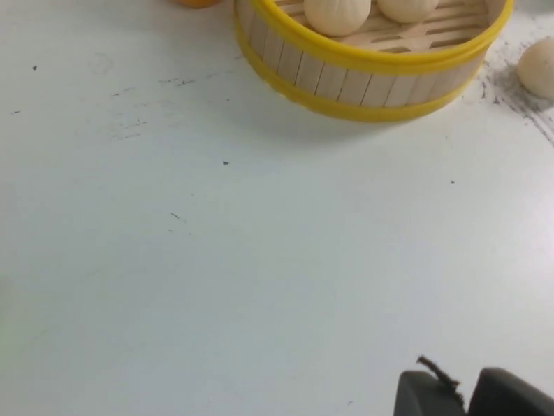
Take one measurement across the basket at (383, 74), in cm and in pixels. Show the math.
True size ≈ 18.5 cm
Edge pixels: (247, 60), (482, 60)
Size in the image = 482 - 247 = 235 px
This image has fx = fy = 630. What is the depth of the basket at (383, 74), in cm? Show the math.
Depth = focal length · true size / size in the image = 630 · 18.5 / 235 = 49.6 cm
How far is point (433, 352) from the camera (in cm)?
42.6
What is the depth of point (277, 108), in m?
0.518
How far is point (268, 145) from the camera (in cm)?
50.1
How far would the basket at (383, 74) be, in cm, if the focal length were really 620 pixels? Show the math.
Depth = focal length · true size / size in the image = 620 · 18.5 / 235 = 48.8 cm
